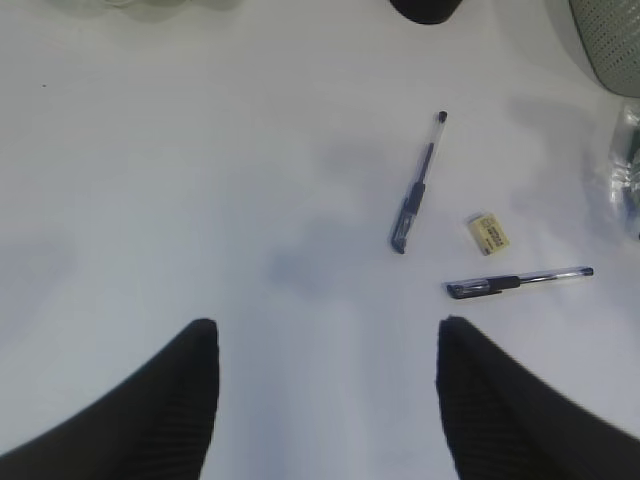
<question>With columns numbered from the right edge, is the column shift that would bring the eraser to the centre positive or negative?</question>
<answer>positive</answer>
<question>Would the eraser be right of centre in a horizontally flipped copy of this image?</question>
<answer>no</answer>
